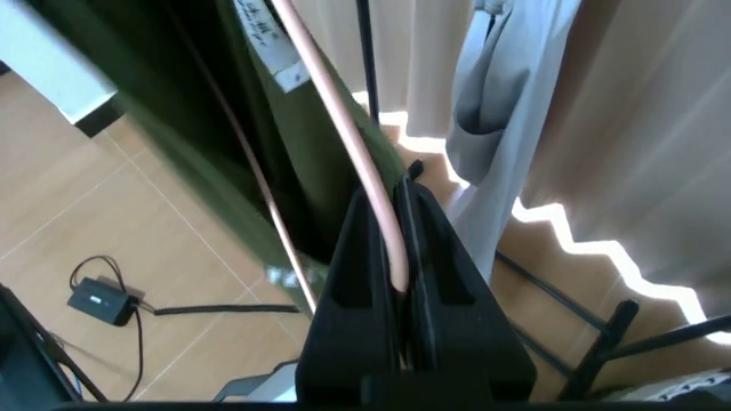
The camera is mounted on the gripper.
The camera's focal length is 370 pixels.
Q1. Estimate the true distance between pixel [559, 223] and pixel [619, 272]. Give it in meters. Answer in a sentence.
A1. The distance of pixel [559, 223] from pixel [619, 272] is about 0.20 m.

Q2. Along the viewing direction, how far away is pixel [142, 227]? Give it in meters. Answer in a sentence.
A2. The depth of pixel [142, 227] is 1.37 m.

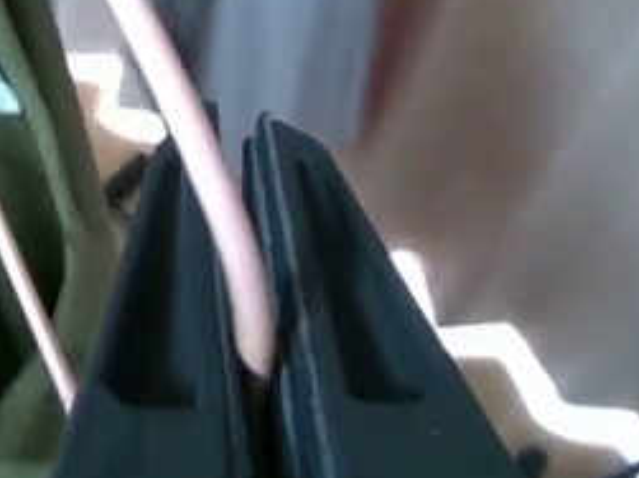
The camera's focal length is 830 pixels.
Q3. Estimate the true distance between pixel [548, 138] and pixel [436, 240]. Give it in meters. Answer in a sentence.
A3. The distance of pixel [548, 138] from pixel [436, 240] is about 0.29 m.

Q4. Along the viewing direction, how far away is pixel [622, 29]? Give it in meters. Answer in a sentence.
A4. The depth of pixel [622, 29] is 0.78 m.

